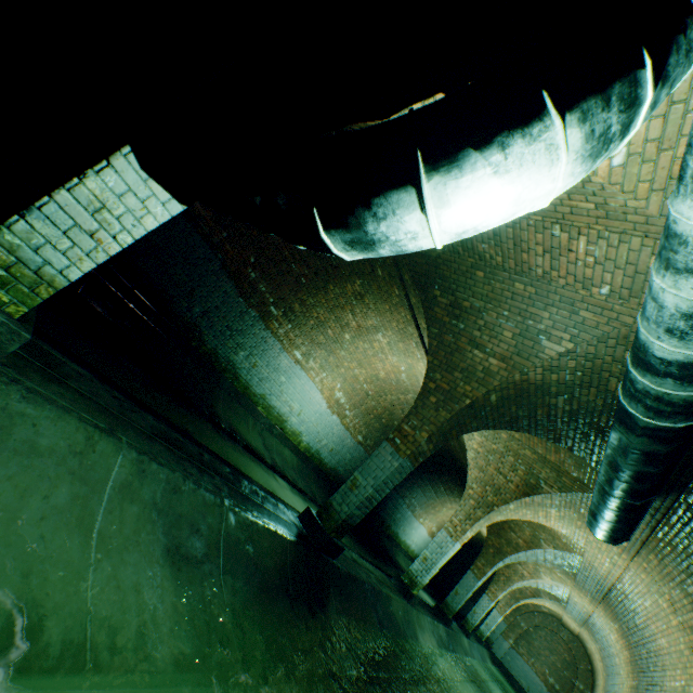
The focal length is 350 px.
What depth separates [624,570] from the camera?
332 inches

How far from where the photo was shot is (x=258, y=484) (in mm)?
6375

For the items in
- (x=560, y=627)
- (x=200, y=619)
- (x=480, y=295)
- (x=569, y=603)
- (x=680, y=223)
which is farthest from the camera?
(x=560, y=627)

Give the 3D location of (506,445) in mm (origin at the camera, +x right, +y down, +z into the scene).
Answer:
(3914, 2428, 8492)

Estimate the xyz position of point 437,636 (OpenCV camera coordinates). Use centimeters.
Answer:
(258, 817, 977)

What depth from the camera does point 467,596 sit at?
12.1 metres

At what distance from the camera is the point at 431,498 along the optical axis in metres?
18.7

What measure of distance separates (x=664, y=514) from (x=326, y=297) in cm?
763

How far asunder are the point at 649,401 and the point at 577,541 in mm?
8887

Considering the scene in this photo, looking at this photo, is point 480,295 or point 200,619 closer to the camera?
point 200,619

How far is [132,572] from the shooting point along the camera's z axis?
2197 mm

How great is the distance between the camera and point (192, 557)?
2762mm

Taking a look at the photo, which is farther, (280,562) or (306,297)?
(306,297)

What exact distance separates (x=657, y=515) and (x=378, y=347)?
6724mm

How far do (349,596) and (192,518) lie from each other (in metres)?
3.58

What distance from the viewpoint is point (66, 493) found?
2082 mm

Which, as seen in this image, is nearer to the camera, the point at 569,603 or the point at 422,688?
the point at 422,688

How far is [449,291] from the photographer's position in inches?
224

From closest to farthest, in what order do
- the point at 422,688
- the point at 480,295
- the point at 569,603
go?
the point at 480,295, the point at 422,688, the point at 569,603

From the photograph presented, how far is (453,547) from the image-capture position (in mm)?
8797

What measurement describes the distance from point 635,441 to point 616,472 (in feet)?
2.98

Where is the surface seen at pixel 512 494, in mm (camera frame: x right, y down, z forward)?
(4089, 3636, 8523)

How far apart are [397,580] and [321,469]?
4601 millimetres
